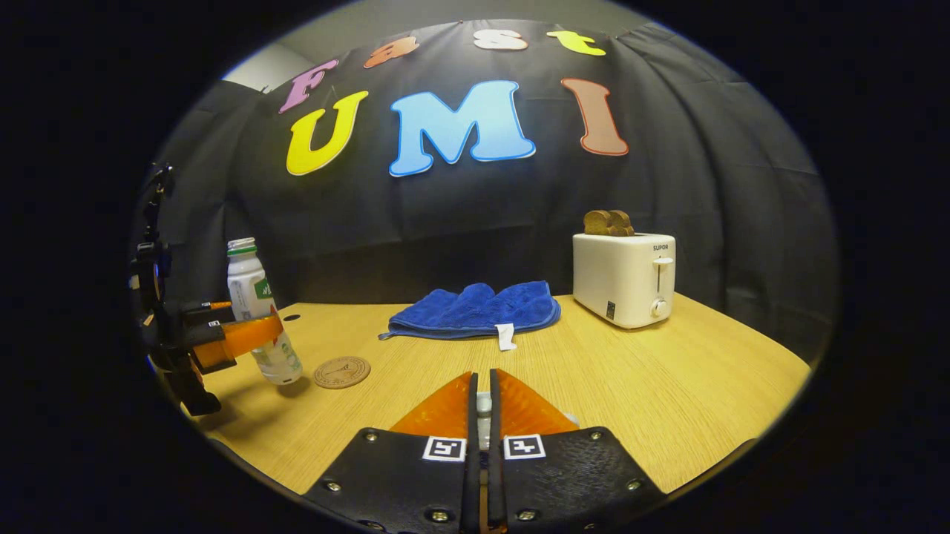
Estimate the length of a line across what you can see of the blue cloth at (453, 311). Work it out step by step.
True size ≈ 30.1 cm
Edges: (391, 317), (557, 302)
Size in pixels = √((557 - 391)² + (317 - 302)²) = 167 px
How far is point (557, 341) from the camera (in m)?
0.320
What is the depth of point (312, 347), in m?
0.328
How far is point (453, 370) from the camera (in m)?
0.266
